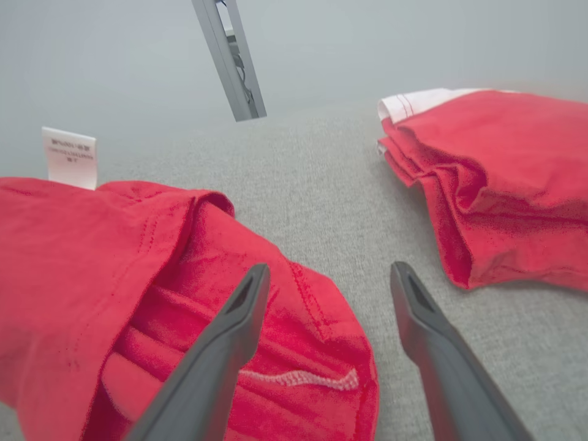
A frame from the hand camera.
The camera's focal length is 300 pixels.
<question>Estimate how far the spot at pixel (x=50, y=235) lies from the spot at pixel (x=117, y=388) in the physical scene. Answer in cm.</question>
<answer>My estimate is 9.0 centimeters.</answer>
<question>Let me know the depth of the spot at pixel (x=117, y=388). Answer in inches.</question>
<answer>Approximately 4.2 inches.</answer>
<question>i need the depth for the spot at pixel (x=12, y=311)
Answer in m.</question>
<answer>Somewhere near 0.125 meters.</answer>
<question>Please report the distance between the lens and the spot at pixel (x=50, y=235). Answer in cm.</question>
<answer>The camera is 15.5 centimeters from the spot at pixel (x=50, y=235).</answer>
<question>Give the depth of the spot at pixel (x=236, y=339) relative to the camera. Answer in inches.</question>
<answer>It's about 3.0 inches away.</answer>
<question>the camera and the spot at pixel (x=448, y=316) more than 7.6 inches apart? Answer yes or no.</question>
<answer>No.</answer>
